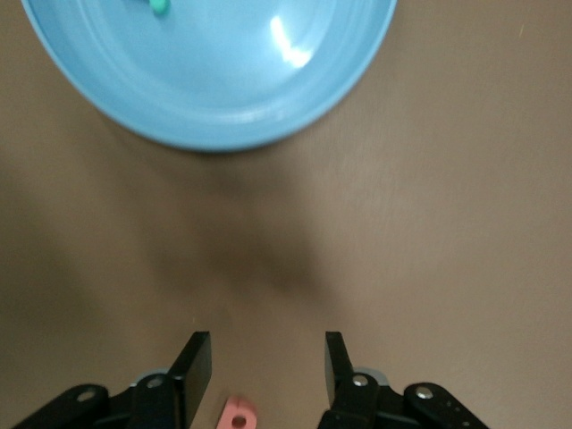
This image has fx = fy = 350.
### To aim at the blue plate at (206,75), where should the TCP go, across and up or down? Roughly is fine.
Move 39 millimetres left and 143 millimetres up to align with the blue plate.

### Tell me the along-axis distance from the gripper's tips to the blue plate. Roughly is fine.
The blue plate: 52 millimetres.

